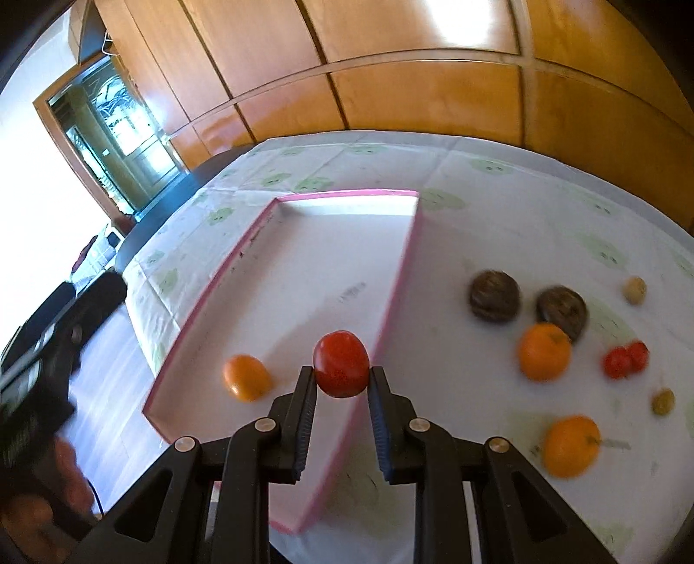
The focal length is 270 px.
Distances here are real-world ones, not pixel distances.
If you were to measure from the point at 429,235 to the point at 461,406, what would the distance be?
16.2 cm

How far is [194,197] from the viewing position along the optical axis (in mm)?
557

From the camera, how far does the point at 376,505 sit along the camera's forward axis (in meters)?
0.13

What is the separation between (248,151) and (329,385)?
750 millimetres

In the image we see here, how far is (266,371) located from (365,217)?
19.2 centimetres

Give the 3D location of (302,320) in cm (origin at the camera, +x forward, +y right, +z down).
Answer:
(22.9, -3.4, 1.5)

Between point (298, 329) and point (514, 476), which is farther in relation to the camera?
point (298, 329)

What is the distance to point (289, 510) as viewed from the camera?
13.9 centimetres

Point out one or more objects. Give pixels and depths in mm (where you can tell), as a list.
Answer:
- pink-rimmed white tray (386, 302)
- red tomato (342, 363): 113 mm

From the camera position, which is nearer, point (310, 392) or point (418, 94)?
point (310, 392)

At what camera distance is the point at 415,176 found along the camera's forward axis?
312 millimetres

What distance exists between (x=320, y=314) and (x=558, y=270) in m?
0.23

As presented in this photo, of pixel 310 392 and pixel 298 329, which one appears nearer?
pixel 310 392

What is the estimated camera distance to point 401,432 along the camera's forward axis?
77mm

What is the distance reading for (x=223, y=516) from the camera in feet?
0.13

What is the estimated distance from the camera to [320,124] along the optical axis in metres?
0.54

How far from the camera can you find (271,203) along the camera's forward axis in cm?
31.7

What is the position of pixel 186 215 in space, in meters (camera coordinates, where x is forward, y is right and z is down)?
(0.502, -0.348, -0.195)
